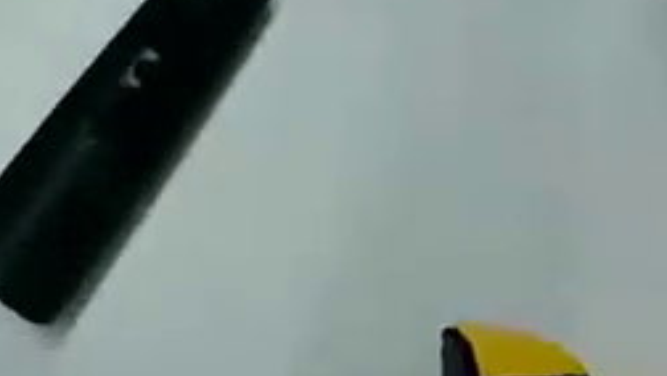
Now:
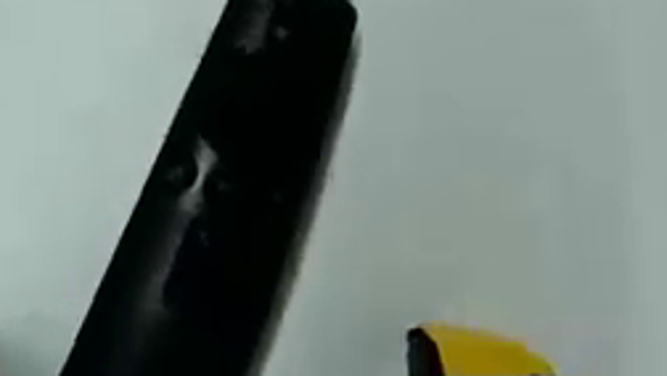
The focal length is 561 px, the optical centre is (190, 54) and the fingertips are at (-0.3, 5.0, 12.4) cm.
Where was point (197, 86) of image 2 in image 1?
[140, 14]
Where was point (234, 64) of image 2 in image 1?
out of view
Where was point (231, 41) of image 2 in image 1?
out of view
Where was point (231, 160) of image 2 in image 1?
[164, 58]
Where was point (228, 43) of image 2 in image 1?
out of view
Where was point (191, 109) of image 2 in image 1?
[136, 22]
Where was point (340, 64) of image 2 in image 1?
[252, 16]
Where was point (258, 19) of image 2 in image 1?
out of view
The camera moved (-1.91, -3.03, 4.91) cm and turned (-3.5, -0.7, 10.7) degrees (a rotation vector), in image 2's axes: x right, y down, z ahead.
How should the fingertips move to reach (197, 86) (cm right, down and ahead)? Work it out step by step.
In image 1: (140, 14)
Lens distortion: small
With the camera's turn undone = (140, 14) rotated by (3.5, 0.7, -10.7) degrees = (137, -11)
Shift in y = -11 - 86 = -97 px
Pixels from centre = -11 - 54 = -65 px
Depth = (focal length * move down - pixels from centre * move ahead) / shift = (561 * (-3.03) - (-65) * 4.91) / (-97) = (-1699.83 - (-319.15)) / (-97) = -1380.68 / (-97) = 14.2 cm
Right of the camera = (x - centre x) * depth / focal length = (197 - 190) * 14.2 / 561 = 0.2 cm
Down from the camera = (y - centre y) * depth / focal length = (86 - 54) * 14.2 / 561 = 0.8 cm
From the fingertips = (right, down, depth) - fingertips = (0.2, 0.8, 14.2) - (-0.3, 5.0, 12.4) = (0.5, -4.2, 1.8) cm
Between the fingers? no
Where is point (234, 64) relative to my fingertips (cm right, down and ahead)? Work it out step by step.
In image 1: out of view, so can't triangulate
Depth by eye ~ 14.7 cm
Right of the camera = (x - centre x) * depth / focal length = (234 - 190) * 14.7 / 561 = 1.2 cm
Down from the camera = (y - centre y) * depth / focal length = (64 - 54) * 14.7 / 561 = 0.3 cm
From the fingertips = (right, down, depth) - fingertips = (1.2, 0.3, 14.7) - (-0.3, 5.0, 12.4) = (1.5, -4.7, 2.3) cm
Between the fingers? no
